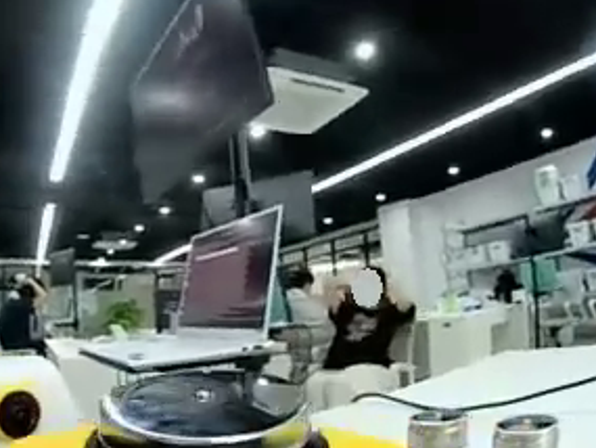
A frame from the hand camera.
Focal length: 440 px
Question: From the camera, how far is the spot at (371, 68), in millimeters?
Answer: about 3579 millimeters

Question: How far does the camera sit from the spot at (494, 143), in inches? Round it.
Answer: about 204 inches

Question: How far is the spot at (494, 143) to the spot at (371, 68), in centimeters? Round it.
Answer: about 248 centimeters

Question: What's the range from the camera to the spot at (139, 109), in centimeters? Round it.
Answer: about 110 centimeters

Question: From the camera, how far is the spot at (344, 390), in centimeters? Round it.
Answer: about 190 centimeters

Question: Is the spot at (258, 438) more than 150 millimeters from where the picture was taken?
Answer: no

